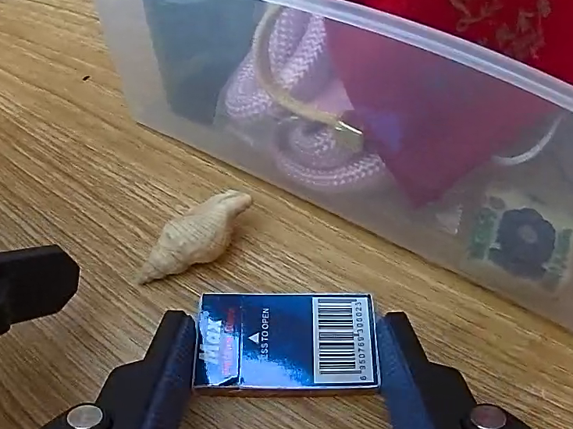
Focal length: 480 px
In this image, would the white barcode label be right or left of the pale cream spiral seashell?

right

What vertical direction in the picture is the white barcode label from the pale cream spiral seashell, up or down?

down

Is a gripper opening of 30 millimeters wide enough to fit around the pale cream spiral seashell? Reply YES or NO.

YES

